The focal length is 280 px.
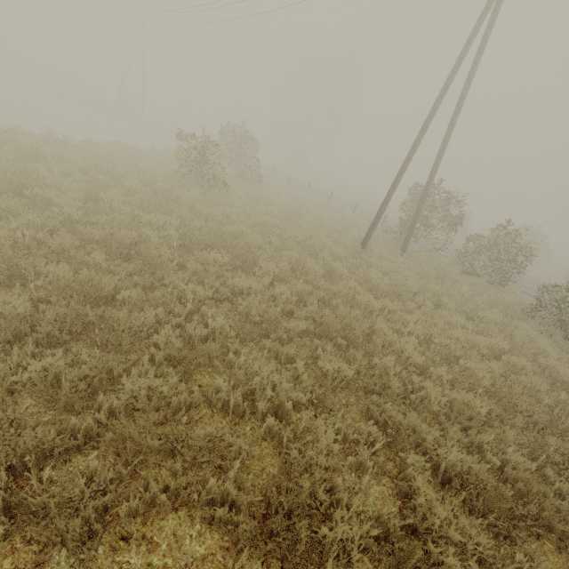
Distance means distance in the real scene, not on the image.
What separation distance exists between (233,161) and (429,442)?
18947mm

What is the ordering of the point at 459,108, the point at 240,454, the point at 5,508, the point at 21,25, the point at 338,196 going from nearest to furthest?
the point at 5,508 < the point at 240,454 < the point at 459,108 < the point at 338,196 < the point at 21,25

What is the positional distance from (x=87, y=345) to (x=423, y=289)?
10.1m

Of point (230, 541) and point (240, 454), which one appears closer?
point (230, 541)

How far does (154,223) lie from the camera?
760 cm

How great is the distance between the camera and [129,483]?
275 cm

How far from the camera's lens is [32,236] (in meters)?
5.62

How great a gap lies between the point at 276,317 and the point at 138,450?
128 inches

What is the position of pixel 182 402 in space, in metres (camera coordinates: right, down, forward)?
(-1.22, 1.41, 3.40)

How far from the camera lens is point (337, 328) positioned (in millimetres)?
5480

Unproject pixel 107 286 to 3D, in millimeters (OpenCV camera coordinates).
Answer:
(-2745, 34, 4402)

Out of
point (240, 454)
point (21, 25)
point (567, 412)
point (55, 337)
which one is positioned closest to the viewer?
point (240, 454)

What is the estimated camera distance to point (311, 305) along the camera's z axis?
6.82m

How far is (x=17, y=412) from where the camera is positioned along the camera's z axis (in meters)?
2.62

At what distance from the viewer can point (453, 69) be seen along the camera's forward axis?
980 centimetres

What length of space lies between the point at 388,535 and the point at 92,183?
36.2 feet

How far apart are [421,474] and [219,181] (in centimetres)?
1318

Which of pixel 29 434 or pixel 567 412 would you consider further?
pixel 567 412

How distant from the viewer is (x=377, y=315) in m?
7.20

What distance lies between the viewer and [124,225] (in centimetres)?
661

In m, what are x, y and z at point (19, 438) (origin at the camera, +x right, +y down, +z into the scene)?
(-2.20, 1.28, 2.36)

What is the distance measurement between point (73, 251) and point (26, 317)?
1.90 meters

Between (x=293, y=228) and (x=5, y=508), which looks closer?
(x=5, y=508)
